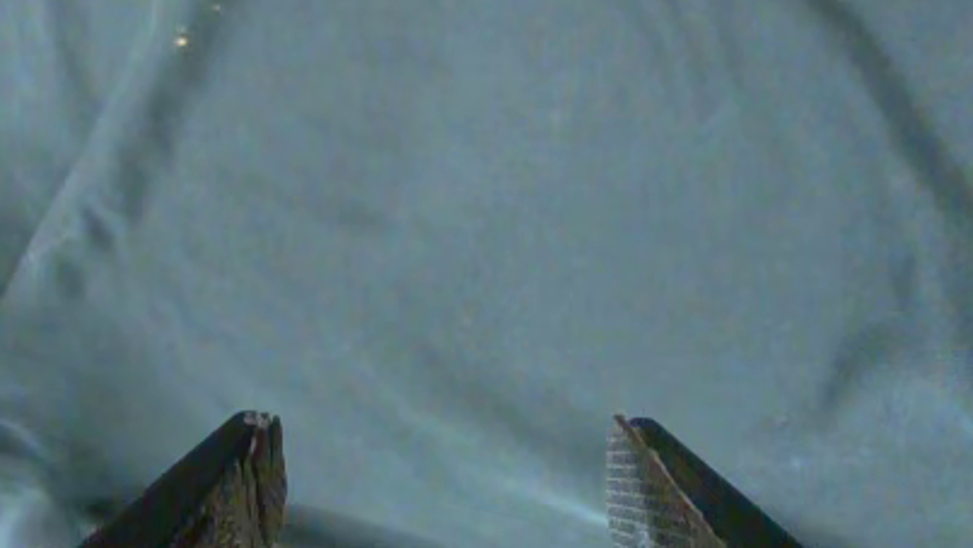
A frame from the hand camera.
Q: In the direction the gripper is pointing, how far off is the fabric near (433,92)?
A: About 6.4 inches, forward only.
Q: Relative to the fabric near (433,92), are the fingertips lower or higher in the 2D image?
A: The fingertips are lower in the 2D image.
